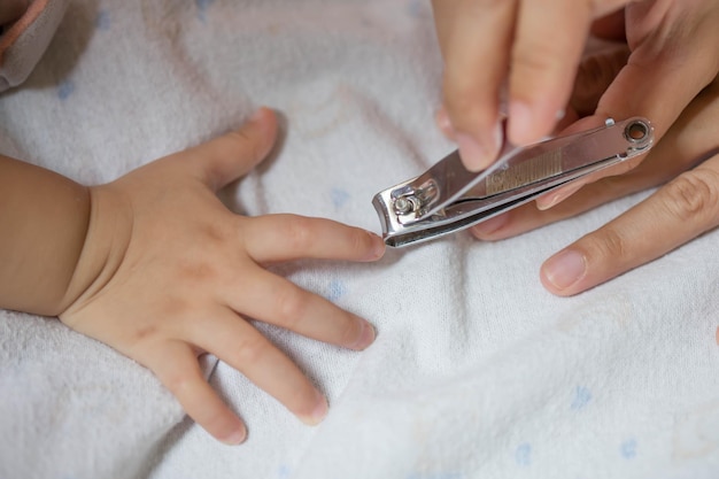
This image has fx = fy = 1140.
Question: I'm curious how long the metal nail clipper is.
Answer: 6.0 centimeters.

